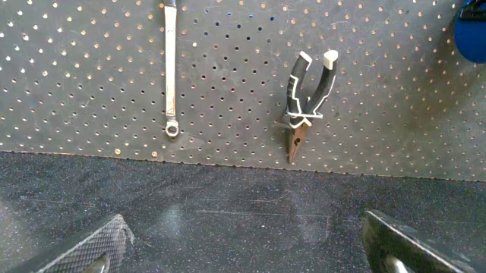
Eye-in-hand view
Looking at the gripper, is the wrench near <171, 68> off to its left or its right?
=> left
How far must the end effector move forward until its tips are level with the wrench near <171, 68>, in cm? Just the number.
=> 23.5
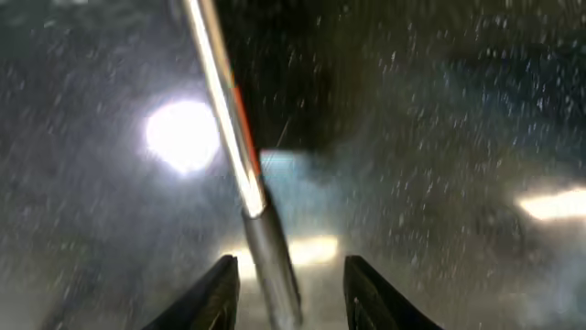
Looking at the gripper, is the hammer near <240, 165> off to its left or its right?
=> left
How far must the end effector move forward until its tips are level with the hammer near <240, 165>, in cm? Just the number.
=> 3.3
